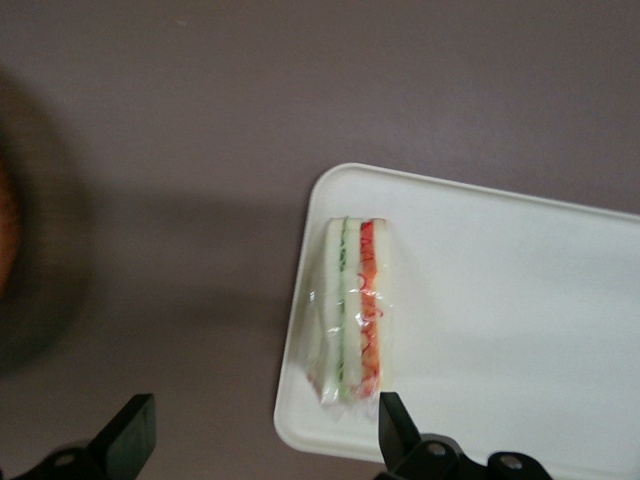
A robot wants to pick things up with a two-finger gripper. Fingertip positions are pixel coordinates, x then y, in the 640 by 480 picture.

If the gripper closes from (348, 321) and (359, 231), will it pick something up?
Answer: No

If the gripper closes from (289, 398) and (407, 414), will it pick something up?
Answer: No

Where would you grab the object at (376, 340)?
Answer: [[302, 287], [409, 327]]

